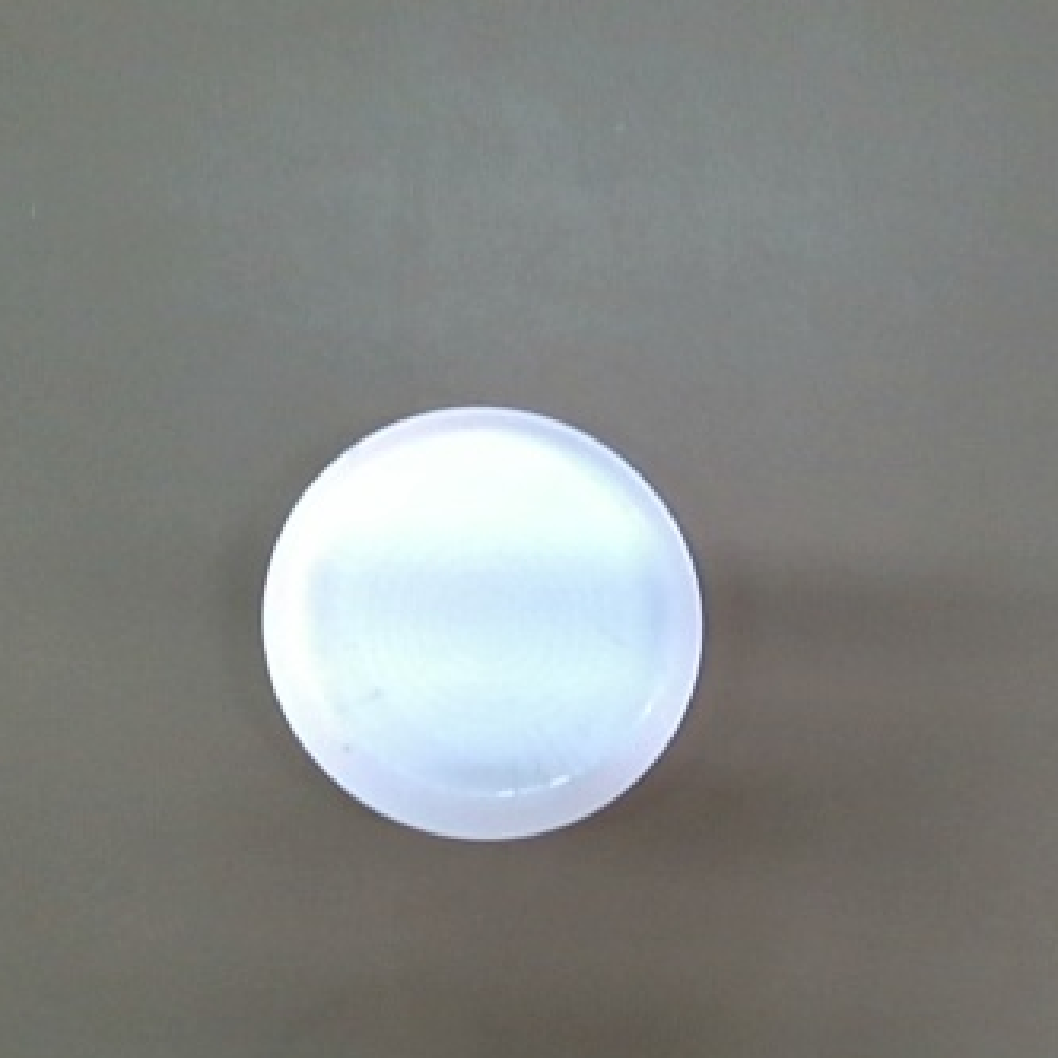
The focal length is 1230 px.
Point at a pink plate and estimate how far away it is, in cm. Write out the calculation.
Location: (487, 627)
Edges: (262, 624), (703, 624)
Apparent size = 703 − 262 = 441 px
Real size ≈ 18.6 cm
Distance = focal length × real size / apparent size = 1230 × 18.6 / 441 = 51.9 cm
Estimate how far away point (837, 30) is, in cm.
48.0
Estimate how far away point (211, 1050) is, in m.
0.583
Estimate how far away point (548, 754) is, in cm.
54.3
